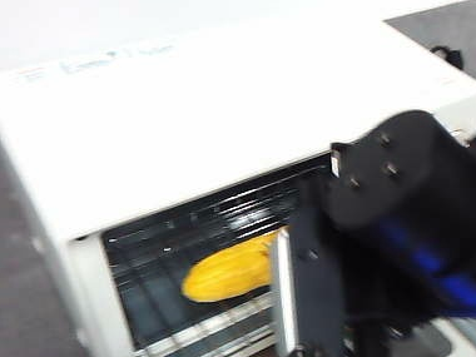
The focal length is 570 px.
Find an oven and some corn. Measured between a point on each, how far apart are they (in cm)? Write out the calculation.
Oven: pixel (213, 98), depth ≈ 43.3 cm
Corn: pixel (227, 273), depth ≈ 43.6 cm
Offset in the image plane ≈ 13.4 cm
Depth offset = 43.6 - 43.3 = 0.3 cm
Straight-line distance = sqrt(offset in the image plane^2 + depth offset^2) = sqrt(13.4^2 + 0.3^2) = 13.4 cm
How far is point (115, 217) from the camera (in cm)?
34.2
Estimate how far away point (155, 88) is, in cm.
43.7
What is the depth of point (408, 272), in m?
0.250
